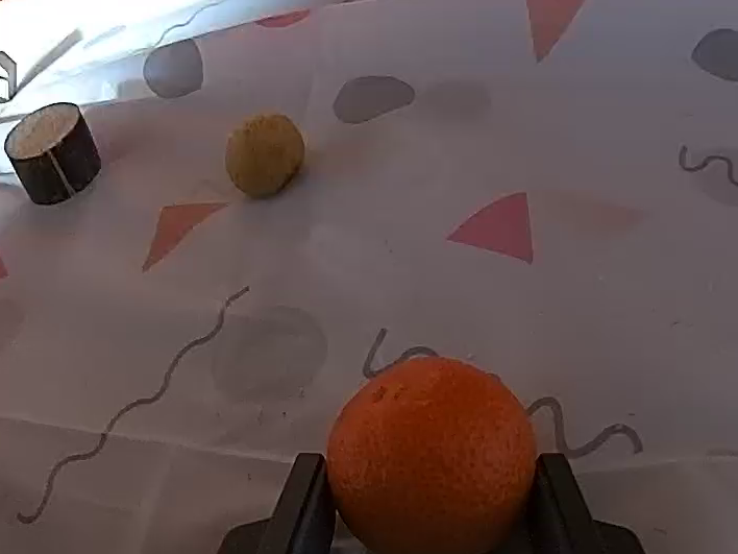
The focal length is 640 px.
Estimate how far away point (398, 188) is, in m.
0.194
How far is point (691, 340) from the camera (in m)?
0.143
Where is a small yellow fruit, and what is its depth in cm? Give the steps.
Location: (266, 148)
Endpoints: (234, 184), (294, 124)
Apparent size = sqrt((294 - 234)^2 + (184 - 124)^2) = 85 px
Physical size ≈ 2.7 cm
Distance = focal length * physical size / apparent size = 640 * 2.7 / 85 = 20.3 cm
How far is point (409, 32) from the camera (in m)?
0.234
